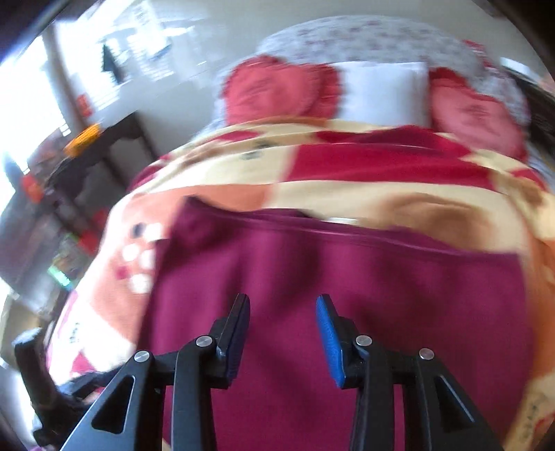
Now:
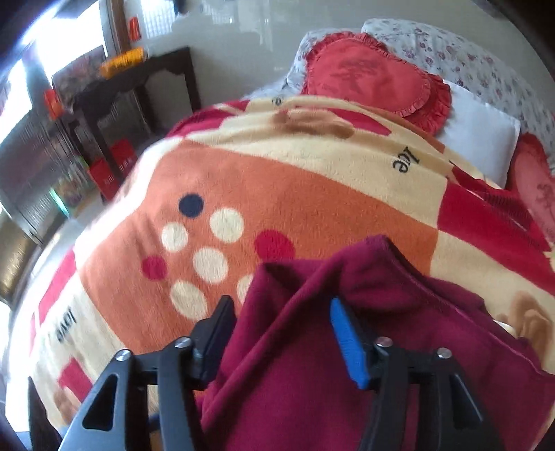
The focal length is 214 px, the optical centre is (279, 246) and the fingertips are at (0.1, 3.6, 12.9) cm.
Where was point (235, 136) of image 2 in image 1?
[161, 180]
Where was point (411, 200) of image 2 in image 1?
[258, 173]
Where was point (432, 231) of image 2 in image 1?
[267, 186]
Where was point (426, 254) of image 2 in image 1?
[261, 201]
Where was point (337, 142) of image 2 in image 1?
[213, 159]
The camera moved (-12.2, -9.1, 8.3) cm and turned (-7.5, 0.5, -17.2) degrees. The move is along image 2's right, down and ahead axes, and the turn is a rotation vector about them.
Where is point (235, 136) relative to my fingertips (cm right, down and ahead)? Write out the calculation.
Match in image 1: (161, 180)
Lens distortion: too large to triangulate
Depth ≈ 24.7 cm
Right of the camera ≈ -5.7 cm
Down from the camera ≈ -14.2 cm
Offset = (right, down, depth) − fingertips = (-5.7, -14.2, 24.7) − (0.1, 3.6, 12.9) = (-5.8, -17.8, 11.8) cm
Between the fingers? no
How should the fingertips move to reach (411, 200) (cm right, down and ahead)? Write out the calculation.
Match in image 1: (258, 173)
Lens distortion: too large to triangulate
Depth ≈ 17.3 cm
Right of the camera ≈ 12.7 cm
Down from the camera ≈ -4.4 cm
Offset = (right, down, depth) − fingertips = (12.7, -4.4, 17.3) − (0.1, 3.6, 12.9) = (12.6, -8.0, 4.4) cm
Between the fingers? no
